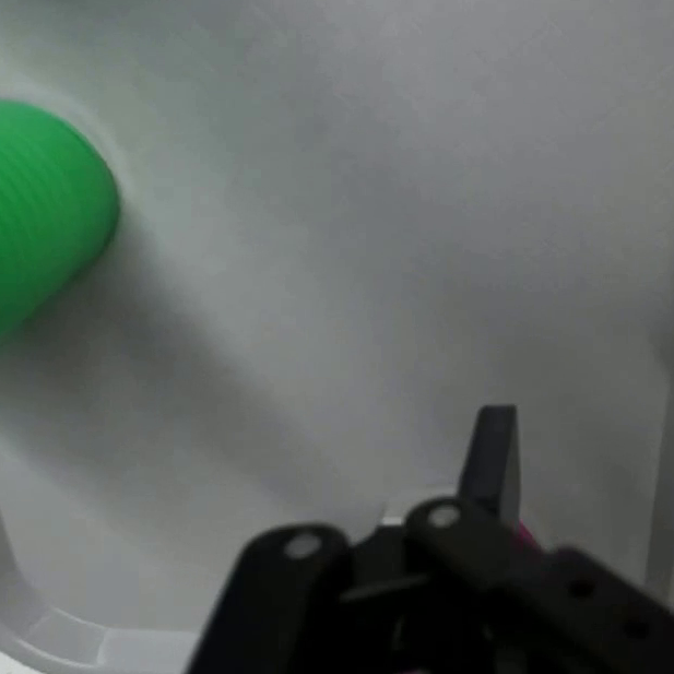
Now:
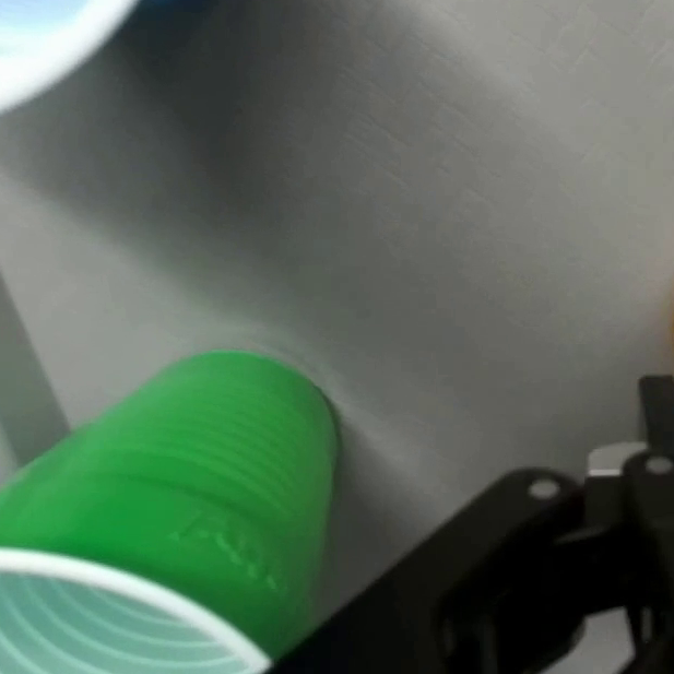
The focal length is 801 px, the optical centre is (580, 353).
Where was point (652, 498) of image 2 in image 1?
on the gripper
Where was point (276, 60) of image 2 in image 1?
out of view
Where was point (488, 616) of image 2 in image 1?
on the gripper
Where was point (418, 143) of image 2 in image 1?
out of view
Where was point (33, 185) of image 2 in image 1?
out of view
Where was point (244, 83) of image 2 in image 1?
out of view
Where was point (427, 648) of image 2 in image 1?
on the gripper
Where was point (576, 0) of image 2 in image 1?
out of view
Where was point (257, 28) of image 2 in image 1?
out of view
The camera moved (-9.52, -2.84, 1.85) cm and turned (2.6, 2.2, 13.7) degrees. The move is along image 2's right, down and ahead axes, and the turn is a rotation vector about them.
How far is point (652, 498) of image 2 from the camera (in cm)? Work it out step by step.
Match in image 1: it moves with the camera, so can't triangulate
Depth ≈ 11.9 cm
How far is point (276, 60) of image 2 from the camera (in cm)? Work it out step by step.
Match in image 1: out of view, so can't triangulate
Depth ≈ 19.8 cm
